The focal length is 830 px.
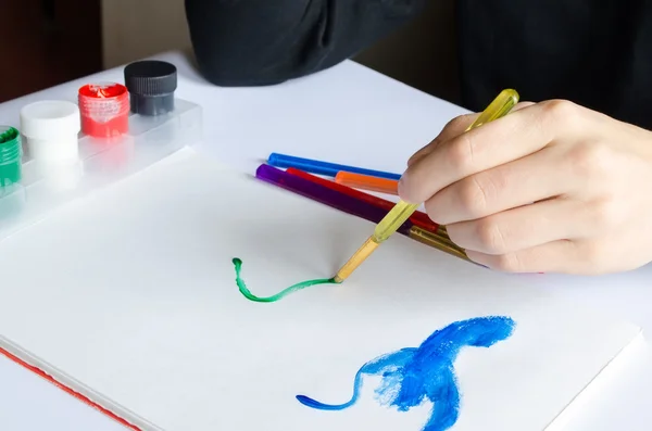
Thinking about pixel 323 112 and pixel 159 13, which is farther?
pixel 159 13

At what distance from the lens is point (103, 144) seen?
0.68m

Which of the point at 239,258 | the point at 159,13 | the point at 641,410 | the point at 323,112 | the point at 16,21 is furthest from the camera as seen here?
the point at 16,21

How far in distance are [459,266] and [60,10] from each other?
1.79 metres

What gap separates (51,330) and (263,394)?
5.5 inches

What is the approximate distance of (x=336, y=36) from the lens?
0.88m

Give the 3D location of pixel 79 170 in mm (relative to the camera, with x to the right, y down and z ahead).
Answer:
(-195, -35, 657)

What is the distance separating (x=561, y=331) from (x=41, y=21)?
6.29 feet

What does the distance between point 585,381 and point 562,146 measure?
0.49ft

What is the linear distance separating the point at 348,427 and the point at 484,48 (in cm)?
68

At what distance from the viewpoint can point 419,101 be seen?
0.84 metres

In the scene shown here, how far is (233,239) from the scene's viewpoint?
2.00 ft

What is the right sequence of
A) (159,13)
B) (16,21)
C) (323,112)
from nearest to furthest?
(323,112)
(159,13)
(16,21)

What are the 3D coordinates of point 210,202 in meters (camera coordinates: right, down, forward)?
(-0.09, -0.01, 0.65)

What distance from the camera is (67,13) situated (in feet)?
6.91

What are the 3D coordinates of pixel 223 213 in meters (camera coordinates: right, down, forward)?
(-0.08, 0.00, 0.64)

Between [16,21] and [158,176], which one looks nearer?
[158,176]

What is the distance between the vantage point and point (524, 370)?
1.66ft

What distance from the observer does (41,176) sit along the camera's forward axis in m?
0.63

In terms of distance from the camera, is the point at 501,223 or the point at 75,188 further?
the point at 75,188

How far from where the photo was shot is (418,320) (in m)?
0.54

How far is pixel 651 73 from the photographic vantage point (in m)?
0.88

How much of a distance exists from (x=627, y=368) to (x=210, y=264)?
0.28 meters
